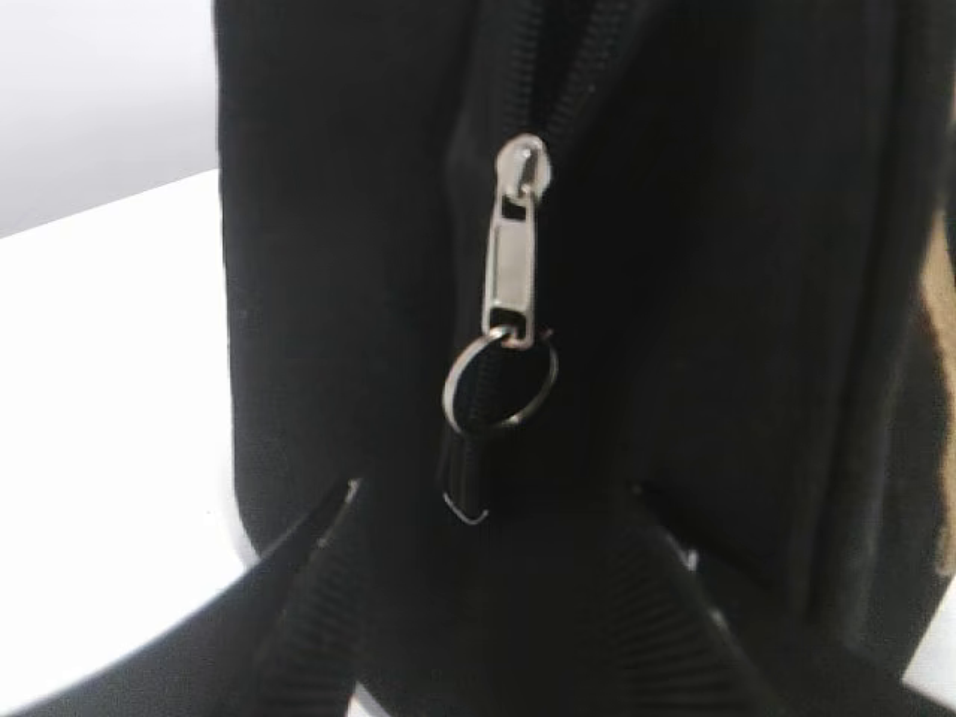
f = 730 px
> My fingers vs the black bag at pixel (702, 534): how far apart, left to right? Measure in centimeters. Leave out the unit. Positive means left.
-2.8
